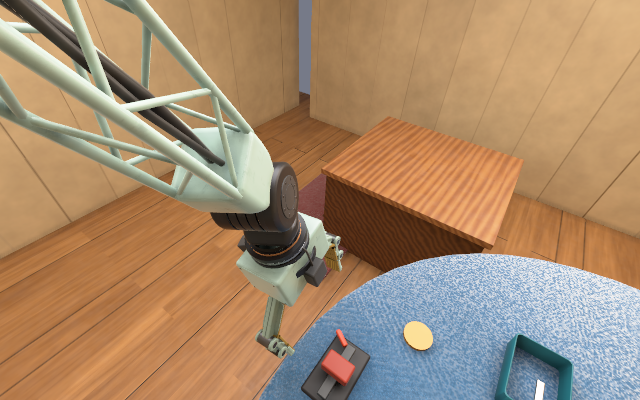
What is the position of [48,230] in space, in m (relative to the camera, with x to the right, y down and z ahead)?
(-1.565, 0.176, 1.729)

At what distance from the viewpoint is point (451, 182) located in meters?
1.418

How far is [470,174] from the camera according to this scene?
1.473 metres

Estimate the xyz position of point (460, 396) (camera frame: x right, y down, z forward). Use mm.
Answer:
(261, 365, 557)

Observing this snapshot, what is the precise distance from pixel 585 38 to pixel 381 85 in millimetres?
1211

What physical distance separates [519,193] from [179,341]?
7.688 feet

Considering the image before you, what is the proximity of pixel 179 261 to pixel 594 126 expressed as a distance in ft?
8.137

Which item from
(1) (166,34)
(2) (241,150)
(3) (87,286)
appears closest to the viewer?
(1) (166,34)

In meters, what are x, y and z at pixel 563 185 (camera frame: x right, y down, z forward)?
(1.618, -0.096, 1.993)

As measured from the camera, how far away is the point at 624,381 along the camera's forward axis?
1.929ft

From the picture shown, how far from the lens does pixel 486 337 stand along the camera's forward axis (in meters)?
0.643

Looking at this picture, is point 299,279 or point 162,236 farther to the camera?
point 162,236

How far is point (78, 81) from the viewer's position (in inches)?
5.04

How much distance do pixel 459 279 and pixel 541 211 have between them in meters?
1.761

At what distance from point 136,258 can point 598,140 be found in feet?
8.940

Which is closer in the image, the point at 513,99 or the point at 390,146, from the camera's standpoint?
the point at 390,146

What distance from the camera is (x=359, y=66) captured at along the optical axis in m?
2.400

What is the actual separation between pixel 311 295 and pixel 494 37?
183.9cm

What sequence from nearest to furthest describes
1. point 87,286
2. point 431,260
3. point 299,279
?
point 299,279, point 431,260, point 87,286

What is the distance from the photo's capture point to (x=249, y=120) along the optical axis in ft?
8.795

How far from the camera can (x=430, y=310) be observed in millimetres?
685

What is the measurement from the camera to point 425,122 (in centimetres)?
232.2
